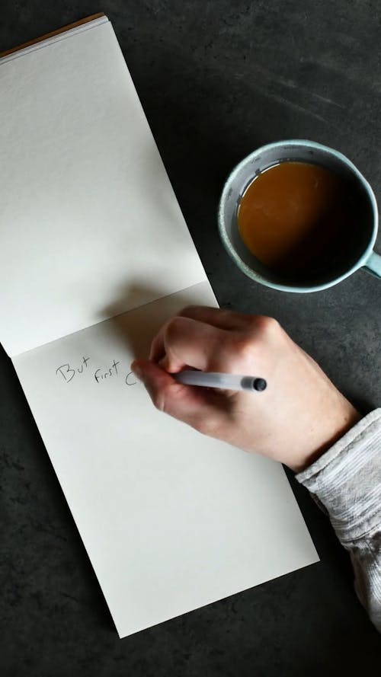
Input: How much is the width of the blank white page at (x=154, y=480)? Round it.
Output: around 15 centimeters
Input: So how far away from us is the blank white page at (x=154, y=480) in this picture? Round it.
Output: around 60 centimeters
